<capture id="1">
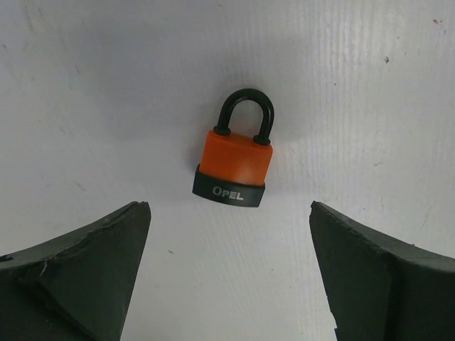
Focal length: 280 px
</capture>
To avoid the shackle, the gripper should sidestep left.
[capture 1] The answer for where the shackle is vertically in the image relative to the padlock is up.
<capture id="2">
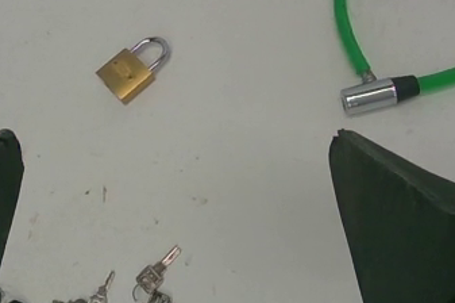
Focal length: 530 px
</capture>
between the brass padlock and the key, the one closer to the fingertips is the key.
